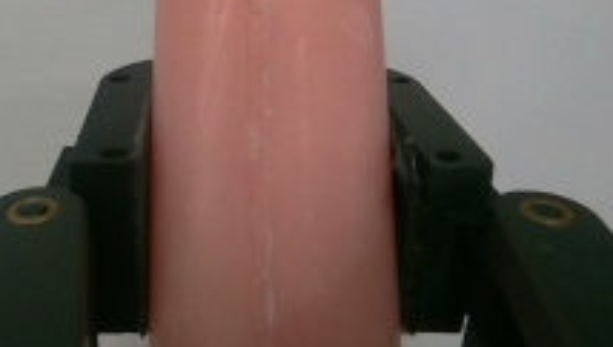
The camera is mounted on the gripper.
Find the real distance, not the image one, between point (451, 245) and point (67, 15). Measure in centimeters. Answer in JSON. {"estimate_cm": 12.4}
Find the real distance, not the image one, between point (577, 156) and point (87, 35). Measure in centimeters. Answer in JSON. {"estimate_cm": 13.3}
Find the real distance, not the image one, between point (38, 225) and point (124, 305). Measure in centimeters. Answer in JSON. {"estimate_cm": 1.7}
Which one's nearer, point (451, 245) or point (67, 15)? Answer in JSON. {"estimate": "point (451, 245)"}
